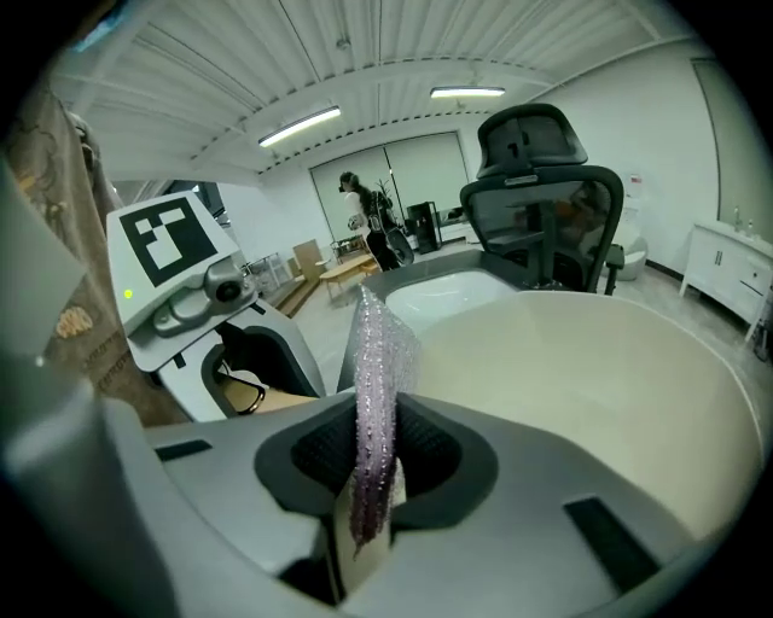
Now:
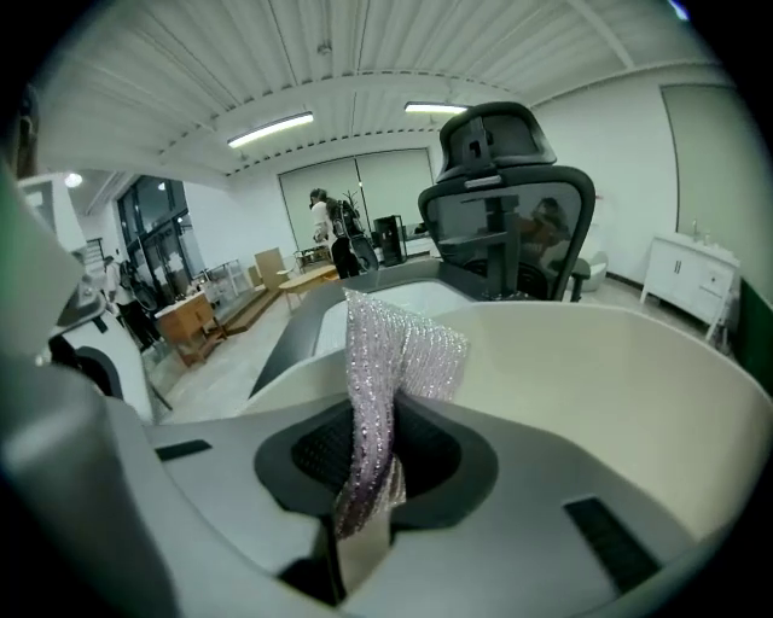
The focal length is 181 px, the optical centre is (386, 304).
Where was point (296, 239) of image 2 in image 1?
[331, 230]
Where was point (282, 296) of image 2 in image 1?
[322, 285]
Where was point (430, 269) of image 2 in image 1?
[472, 259]
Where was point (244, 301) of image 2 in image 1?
[285, 291]
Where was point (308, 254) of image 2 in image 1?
[344, 244]
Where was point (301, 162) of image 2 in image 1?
[331, 155]
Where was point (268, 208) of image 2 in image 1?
[303, 202]
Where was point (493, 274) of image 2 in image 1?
[532, 264]
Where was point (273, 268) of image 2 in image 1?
[311, 259]
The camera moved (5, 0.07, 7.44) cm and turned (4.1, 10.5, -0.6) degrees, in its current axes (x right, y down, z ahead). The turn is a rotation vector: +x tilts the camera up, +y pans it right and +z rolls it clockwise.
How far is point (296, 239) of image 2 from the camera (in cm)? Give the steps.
In image 1: (331, 230)
Lens distortion: small
Without the rotation = (331, 230) rotated by (-4.1, -10.5, 0.6) degrees = (295, 239)
Shift in x = 295 - 296 = -1 px, too small to triangulate
Estimated depth ≈ 355.4 cm
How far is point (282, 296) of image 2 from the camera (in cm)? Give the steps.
In image 1: (322, 285)
Lens distortion: too large to triangulate
Estimated depth ≈ 338.1 cm
